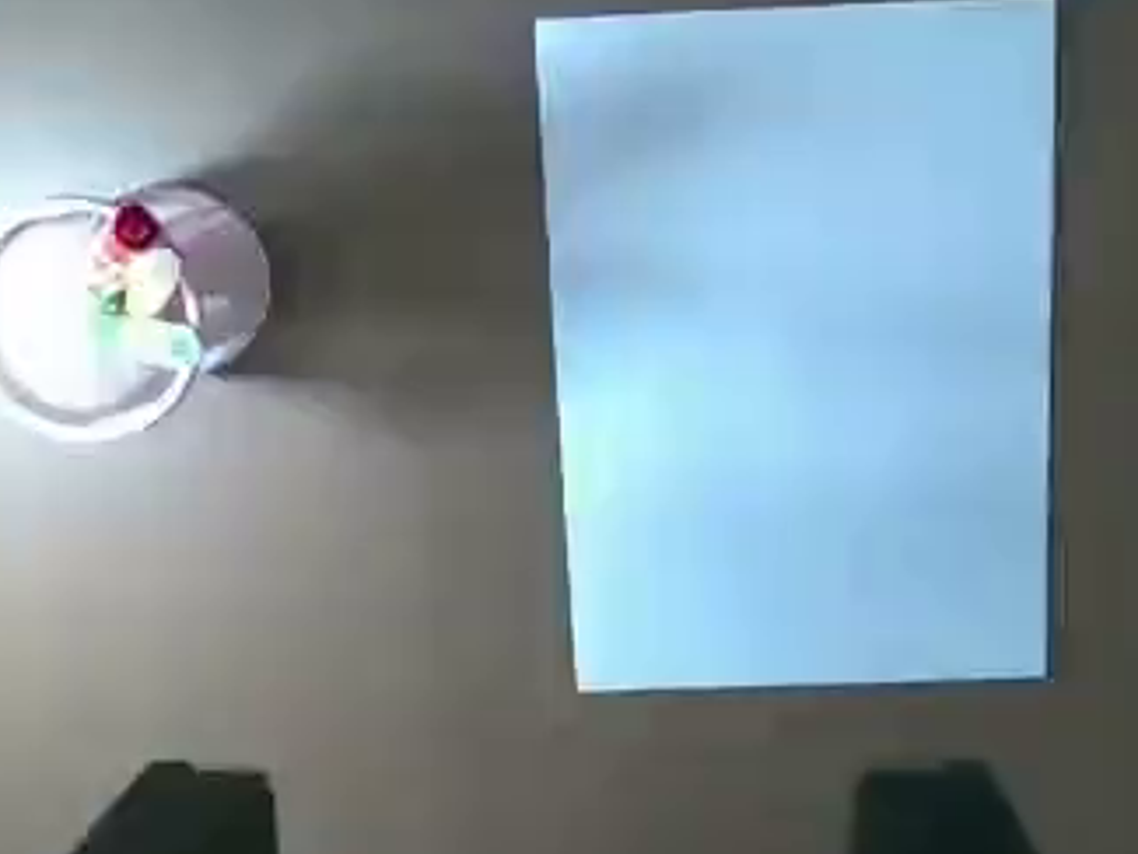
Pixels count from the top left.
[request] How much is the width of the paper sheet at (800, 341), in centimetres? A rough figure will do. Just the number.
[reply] 21
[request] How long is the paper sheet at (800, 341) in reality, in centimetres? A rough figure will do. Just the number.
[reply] 30
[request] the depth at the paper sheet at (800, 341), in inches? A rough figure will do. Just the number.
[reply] 23
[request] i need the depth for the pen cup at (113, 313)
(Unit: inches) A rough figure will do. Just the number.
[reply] 20
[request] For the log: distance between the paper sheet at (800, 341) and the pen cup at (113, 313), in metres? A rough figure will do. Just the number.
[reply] 0.27
